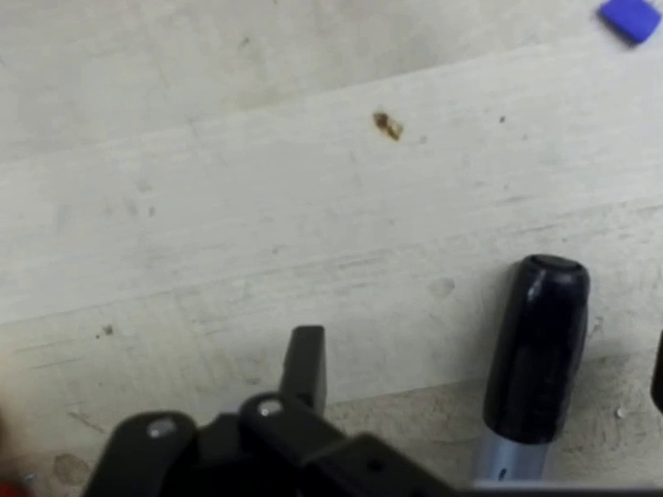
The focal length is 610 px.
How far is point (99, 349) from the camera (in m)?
0.189
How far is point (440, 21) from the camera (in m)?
0.156
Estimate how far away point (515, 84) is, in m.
0.161
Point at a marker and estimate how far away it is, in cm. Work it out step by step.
Pixel: (535, 369)
Endpoints: (492, 363), (573, 382)
Size in pixels = sqrt((573 - 492)^2 + (382 - 363)^2) = 83 px
Real size: about 2.2 cm
Depth = focal length * real size / size in pixels = 610 * 2.2 / 83 = 16.2 cm
